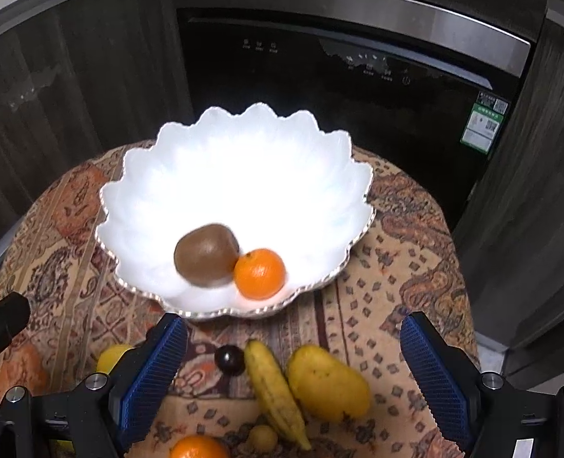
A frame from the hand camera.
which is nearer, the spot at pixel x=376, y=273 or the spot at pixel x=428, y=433 The spot at pixel x=428, y=433 is the nearer one.
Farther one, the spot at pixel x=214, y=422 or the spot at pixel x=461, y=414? That's the spot at pixel x=214, y=422.
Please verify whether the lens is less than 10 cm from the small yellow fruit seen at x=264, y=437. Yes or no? no
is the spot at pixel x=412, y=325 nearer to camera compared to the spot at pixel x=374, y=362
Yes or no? yes
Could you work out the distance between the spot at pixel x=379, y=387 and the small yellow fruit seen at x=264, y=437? The distance is about 10.7 cm.
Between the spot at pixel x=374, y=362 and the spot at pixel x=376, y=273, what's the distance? Looks like 9.5 cm.
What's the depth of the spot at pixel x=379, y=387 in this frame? It's 24.1 cm away.
